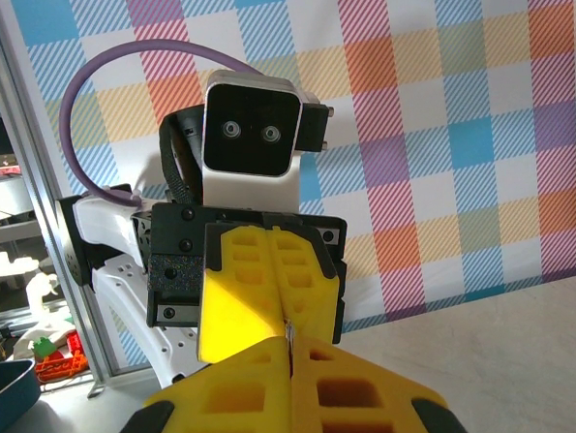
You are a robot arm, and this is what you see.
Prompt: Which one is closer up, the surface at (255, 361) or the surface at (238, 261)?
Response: The surface at (255, 361)

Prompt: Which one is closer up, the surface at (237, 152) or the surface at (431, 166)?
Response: The surface at (237, 152)

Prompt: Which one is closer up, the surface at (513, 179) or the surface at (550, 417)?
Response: The surface at (550, 417)

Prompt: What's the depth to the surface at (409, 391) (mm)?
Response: About 66 mm

